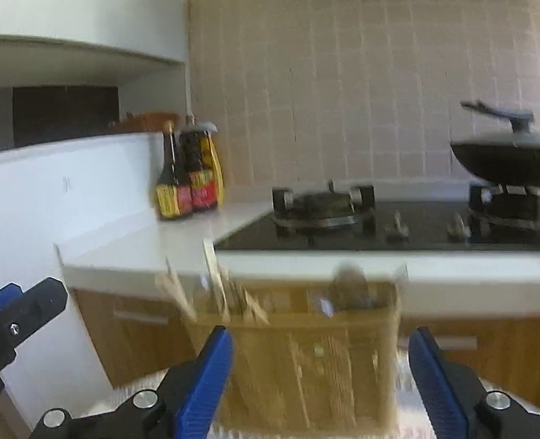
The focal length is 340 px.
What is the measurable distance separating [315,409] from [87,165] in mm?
708

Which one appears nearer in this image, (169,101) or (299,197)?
(299,197)

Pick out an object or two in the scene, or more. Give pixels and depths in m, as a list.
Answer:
- tan utensil holder [302, 366]: 0.253 m

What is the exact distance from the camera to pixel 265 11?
2.995 ft

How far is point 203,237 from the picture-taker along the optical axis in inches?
26.71

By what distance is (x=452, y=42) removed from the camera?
73.7 centimetres

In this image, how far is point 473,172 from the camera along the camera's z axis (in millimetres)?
568

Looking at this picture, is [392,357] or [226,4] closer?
[392,357]

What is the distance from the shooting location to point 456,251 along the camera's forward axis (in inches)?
16.28

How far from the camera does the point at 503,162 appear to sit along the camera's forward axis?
0.474 metres

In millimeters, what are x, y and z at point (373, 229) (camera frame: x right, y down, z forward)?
(182, 15, 571)

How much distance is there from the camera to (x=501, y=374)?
349 millimetres

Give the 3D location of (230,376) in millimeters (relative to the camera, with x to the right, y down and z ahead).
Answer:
(-40, 141, 282)

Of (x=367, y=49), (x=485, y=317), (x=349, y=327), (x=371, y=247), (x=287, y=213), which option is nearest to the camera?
(x=349, y=327)

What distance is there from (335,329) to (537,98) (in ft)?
3.028

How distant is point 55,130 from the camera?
91.2cm

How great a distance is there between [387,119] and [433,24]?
32.3 centimetres

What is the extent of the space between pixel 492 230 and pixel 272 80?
74.9cm
